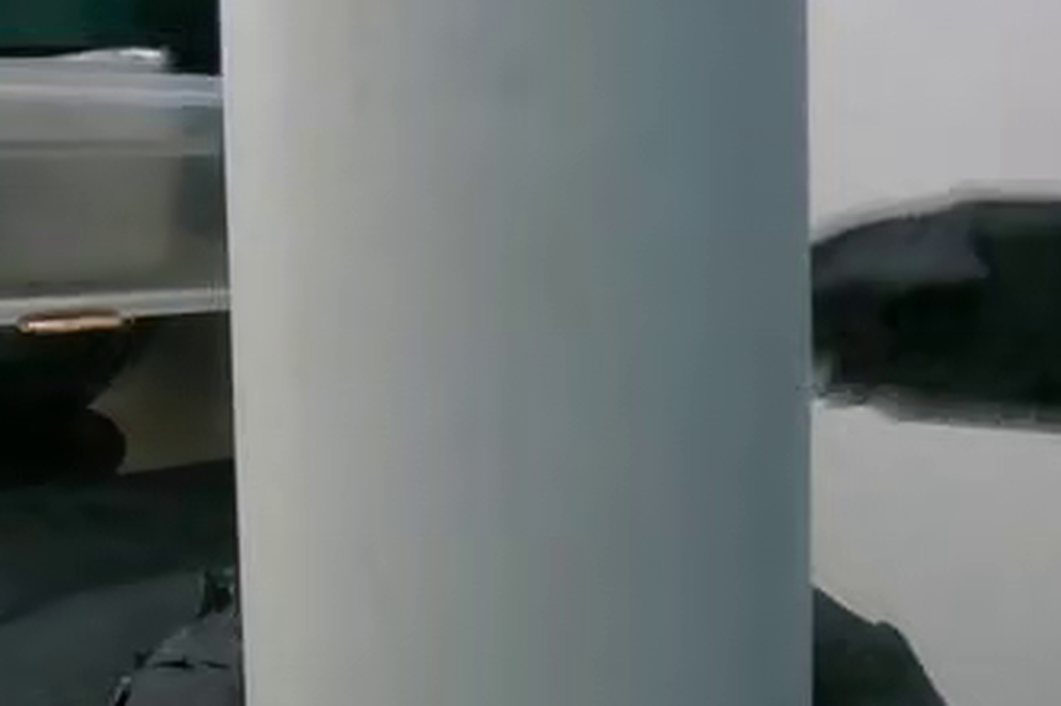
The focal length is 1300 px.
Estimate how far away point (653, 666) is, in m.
0.06
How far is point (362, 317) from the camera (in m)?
0.06
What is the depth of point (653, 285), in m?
0.06
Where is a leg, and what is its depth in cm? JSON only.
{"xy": [516, 519], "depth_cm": 6.2}
